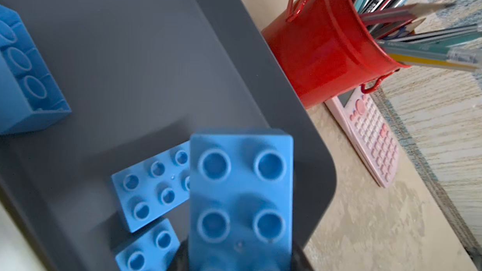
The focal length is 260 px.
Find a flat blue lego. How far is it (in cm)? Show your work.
Position in the image: (240, 231)
Endpoints: (188, 236), (292, 237)
Apparent span = sqrt((292 - 188)^2 + (237 - 236)^2) = 104 px
Physical span: about 3.2 cm
Distance from the camera = focal length * physical span / apparent span = 260 * 3.2 / 104 = 8.0 cm
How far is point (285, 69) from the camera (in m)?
0.231
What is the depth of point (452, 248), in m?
0.375
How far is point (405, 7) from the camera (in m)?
0.213
